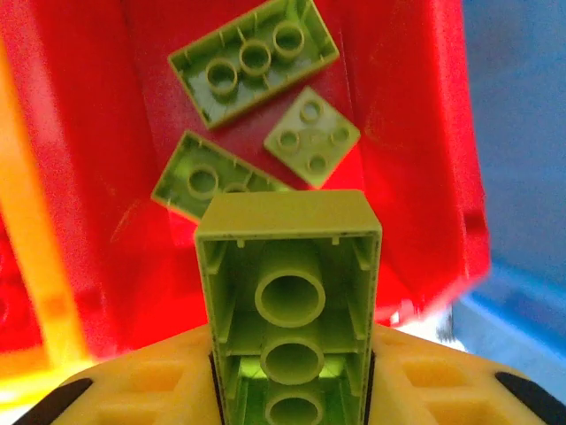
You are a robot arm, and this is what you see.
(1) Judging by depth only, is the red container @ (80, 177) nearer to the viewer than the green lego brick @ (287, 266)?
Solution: No
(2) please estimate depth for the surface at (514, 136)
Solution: 0.120 m
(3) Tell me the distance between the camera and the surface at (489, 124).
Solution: 0.133 m
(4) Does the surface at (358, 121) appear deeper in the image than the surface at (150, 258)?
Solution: Yes
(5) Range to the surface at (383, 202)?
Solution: 0.153 m
